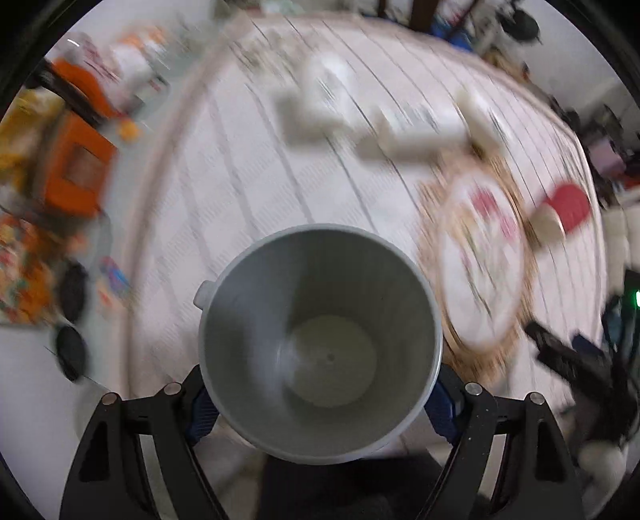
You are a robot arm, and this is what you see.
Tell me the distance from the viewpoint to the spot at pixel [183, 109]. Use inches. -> 9.9 in
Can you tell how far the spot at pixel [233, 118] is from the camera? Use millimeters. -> 254 mm
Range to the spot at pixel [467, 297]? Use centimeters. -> 25.5 cm
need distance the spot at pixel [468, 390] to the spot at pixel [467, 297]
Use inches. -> 8.8 in
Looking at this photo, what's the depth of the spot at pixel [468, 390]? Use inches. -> 2.7 in
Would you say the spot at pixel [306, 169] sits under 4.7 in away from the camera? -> no
